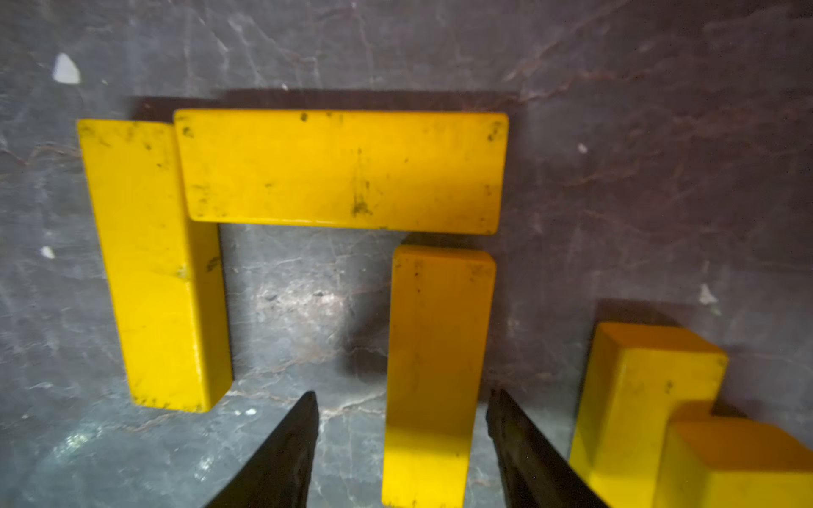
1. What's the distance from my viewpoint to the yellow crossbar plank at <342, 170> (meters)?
0.080 m
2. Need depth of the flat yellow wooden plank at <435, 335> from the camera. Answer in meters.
0.089 m
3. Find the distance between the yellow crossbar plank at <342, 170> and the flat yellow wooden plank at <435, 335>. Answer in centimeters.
5.4 cm
